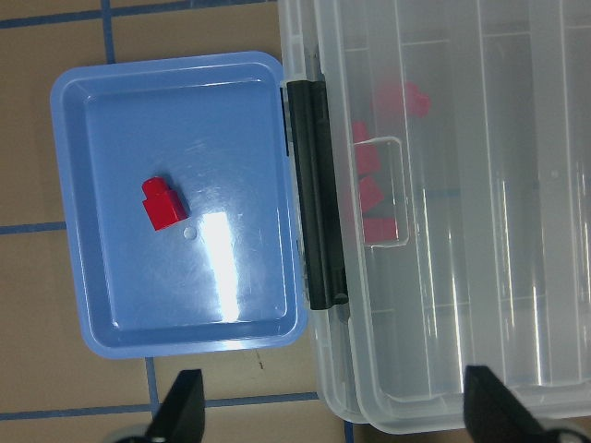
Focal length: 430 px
**what depth is the spot at pixel (340,189) at
Use centimetres.**
33.2cm

**What distance separates the spot at pixel (126,161) from the camera (centimetres)?**
50.6cm

**how far the spot at pixel (126,161) from the spot at pixel (237,317)
Use centimetres.**
22.9cm

